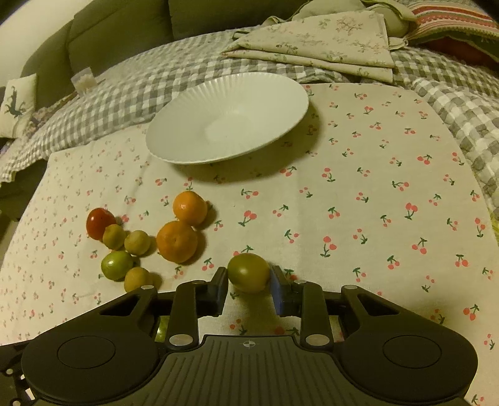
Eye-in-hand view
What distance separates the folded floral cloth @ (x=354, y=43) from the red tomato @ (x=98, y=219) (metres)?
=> I'd say 0.494 m.
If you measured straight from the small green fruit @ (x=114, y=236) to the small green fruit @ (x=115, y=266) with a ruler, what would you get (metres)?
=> I get 0.039 m.
